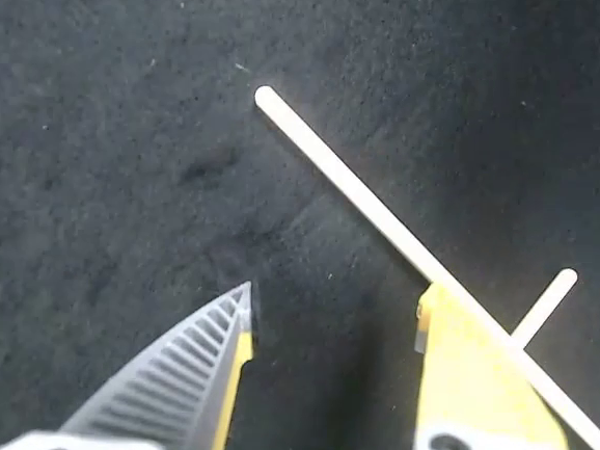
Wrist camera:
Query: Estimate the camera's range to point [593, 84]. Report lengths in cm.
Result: 16.0 centimeters
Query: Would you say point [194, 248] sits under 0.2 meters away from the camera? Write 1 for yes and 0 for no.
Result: 1
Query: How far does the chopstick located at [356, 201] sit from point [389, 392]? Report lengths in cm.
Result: 6.3 centimeters
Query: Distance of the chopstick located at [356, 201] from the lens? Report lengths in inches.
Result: 5.6 inches
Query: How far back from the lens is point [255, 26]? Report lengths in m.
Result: 0.129 meters
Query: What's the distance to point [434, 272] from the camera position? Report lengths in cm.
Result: 15.2 centimeters
